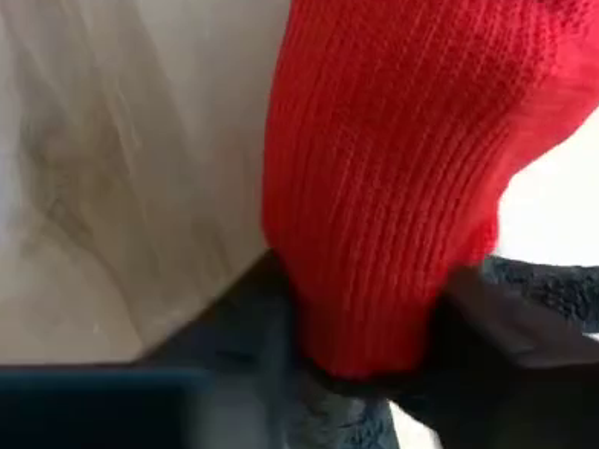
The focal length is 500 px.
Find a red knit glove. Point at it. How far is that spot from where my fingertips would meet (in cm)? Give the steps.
Where the fingertips would meet: pixel (359, 259), depth ≈ 10.9 cm
Red knit glove: pixel (474, 11), depth ≈ 7.0 cm
Ahead = object depth - fingertip depth = 7.0 - 10.9 = -3.9 cm
Right of the fingertips ≈ 1.3 cm
Down from the fingertips ≈ -4.2 cm
Total distance = √(ahead² + right² + down²) = √((-3.9)² + 1.3² + (-4.2)²) = 5.9 cm
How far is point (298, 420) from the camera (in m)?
0.09
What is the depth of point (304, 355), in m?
0.09
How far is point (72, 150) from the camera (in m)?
0.09
